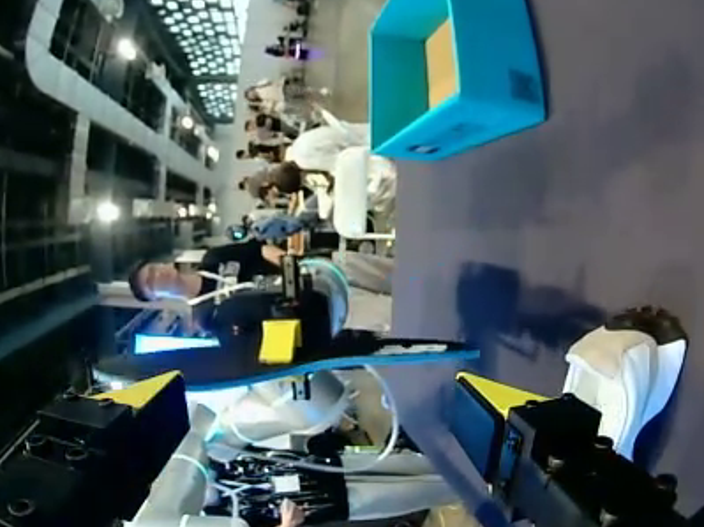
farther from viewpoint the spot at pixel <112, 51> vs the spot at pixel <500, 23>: spot at pixel <112, 51>
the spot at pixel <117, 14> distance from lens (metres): 4.72
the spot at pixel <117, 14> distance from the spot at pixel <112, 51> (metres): 0.78
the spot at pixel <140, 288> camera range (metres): 1.46
